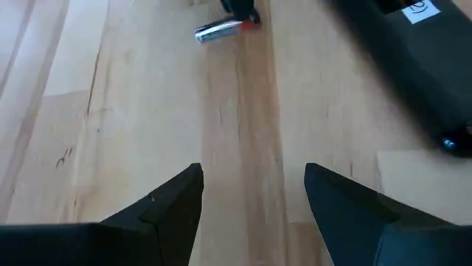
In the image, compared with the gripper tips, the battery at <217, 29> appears higher.
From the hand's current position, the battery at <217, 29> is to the left.
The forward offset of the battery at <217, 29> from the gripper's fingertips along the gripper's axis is 8.0 cm.
